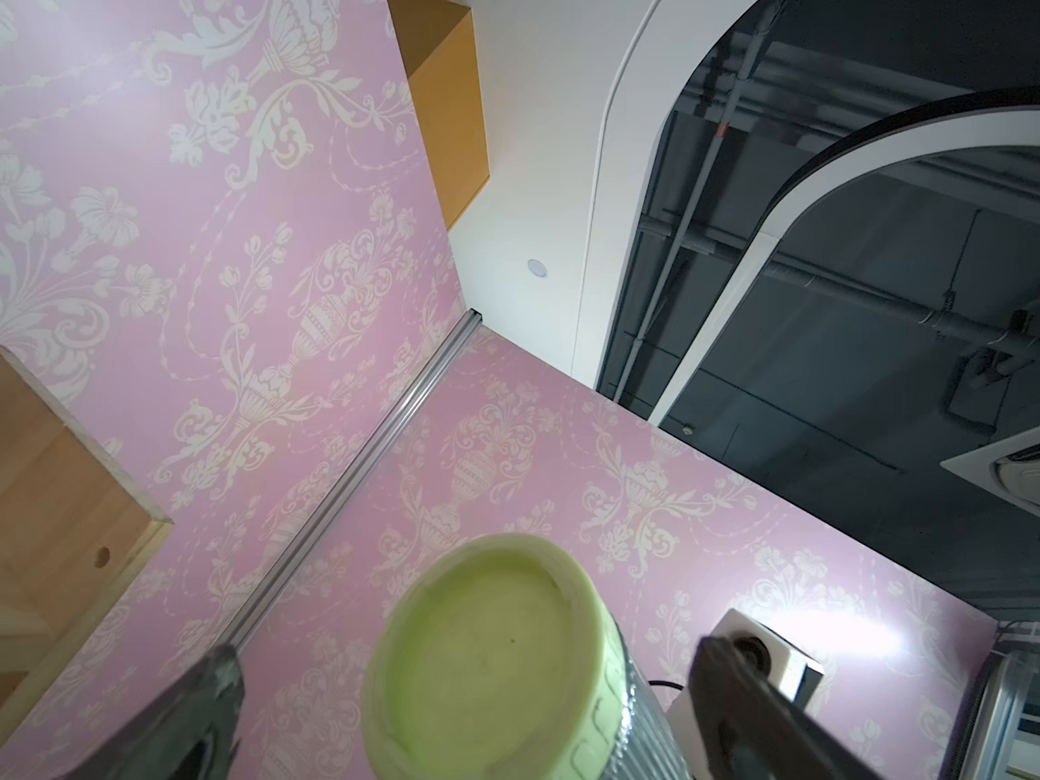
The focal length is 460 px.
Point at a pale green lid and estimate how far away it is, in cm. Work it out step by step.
Position in the image: (494, 682)
Edges: (366, 675), (624, 675)
Apparent span = 624 - 366 = 258 px
Actual span ≈ 7.8 cm
Distance from the camera = focal length × actual span / apparent span = 460 × 7.8 / 258 = 13.9 cm
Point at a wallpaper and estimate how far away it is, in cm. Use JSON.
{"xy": [516, 452], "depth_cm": 90.9}
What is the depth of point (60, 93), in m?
0.317
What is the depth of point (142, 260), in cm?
41.3
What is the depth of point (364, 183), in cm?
58.4
